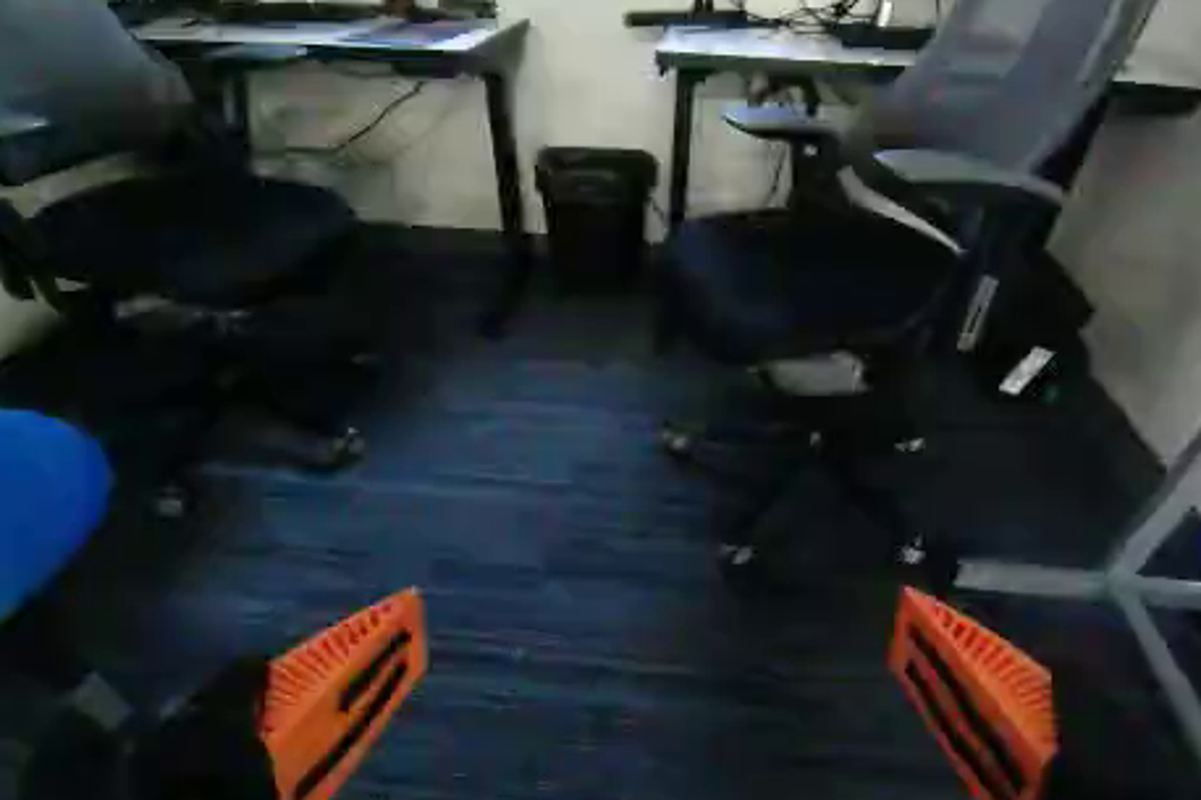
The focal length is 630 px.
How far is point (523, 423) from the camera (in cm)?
157.8
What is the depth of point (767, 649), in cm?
111.8
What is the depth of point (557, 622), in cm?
115.1
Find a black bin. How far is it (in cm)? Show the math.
Position in the image: (596, 190)
Edge pixels: (546, 219), (646, 219)
Span in pixels = 646 - 546 = 100 px
True span ≈ 31.9 cm
Distance from the camera = focal length * true span / span in pixels = 630 * 31.9 / 100 = 201.0 cm
